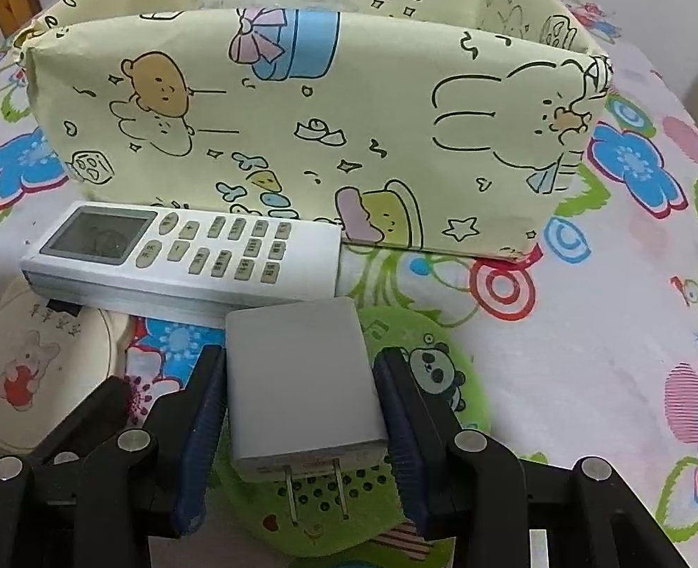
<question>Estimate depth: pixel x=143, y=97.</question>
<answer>111 mm.</answer>
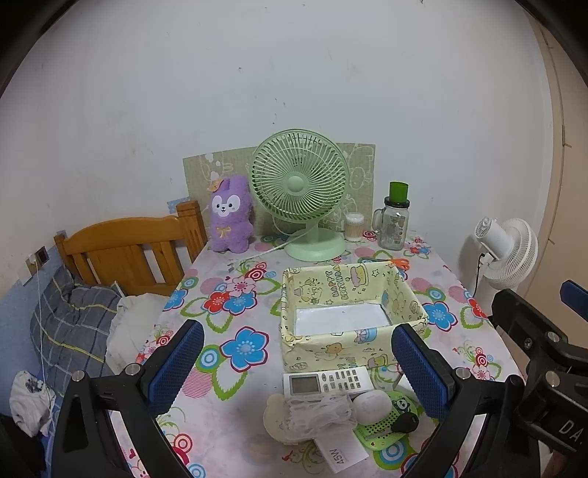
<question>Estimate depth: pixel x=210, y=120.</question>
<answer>546 mm.</answer>
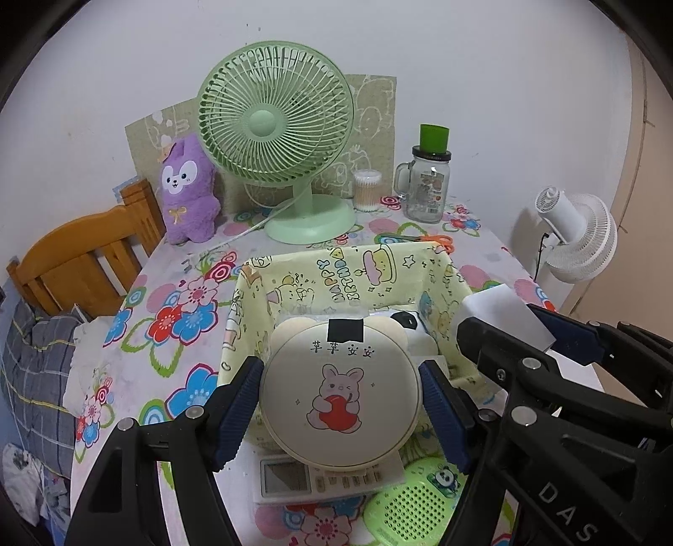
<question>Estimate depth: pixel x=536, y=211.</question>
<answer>639 mm.</answer>
